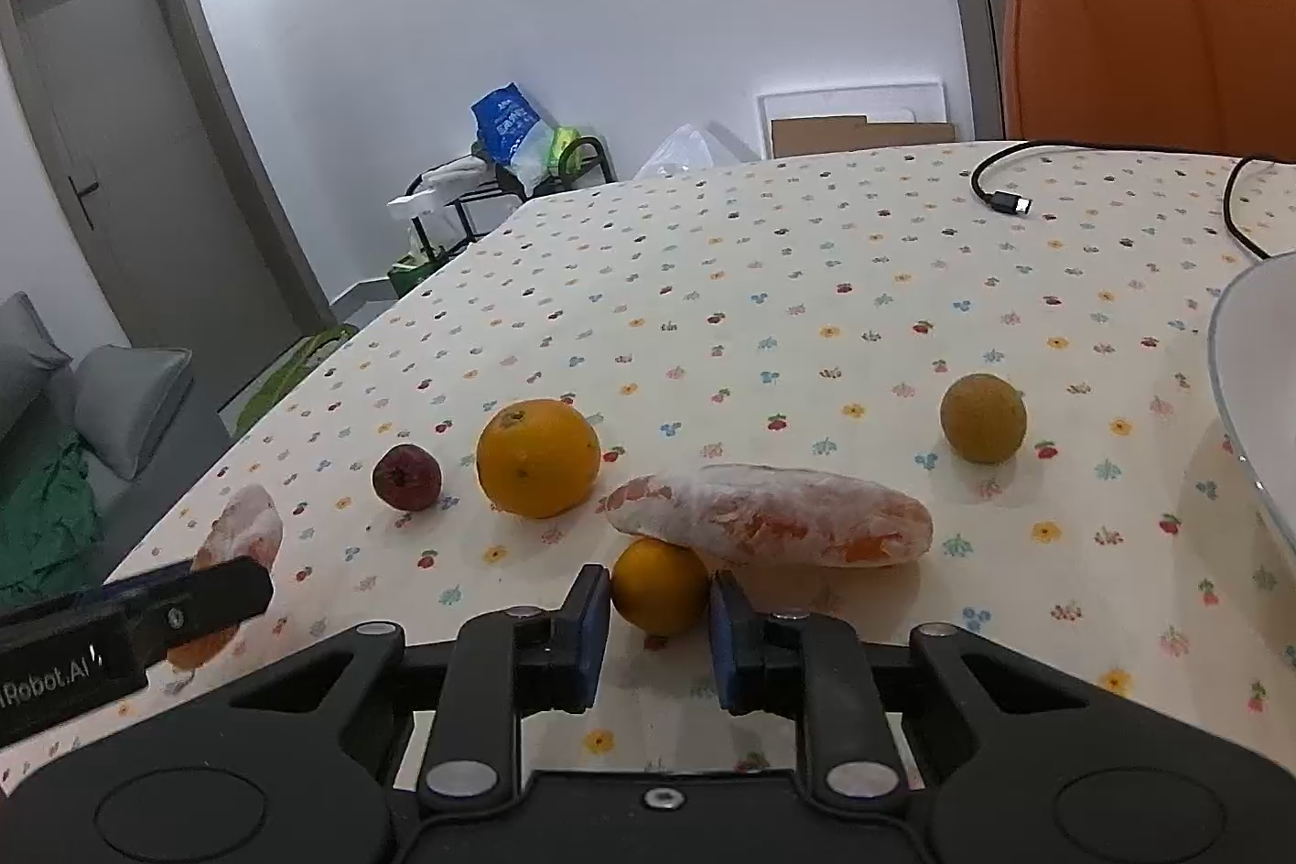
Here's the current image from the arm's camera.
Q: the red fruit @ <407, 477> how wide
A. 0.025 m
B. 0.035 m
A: A
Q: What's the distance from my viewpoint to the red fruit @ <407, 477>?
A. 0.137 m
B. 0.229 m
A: B
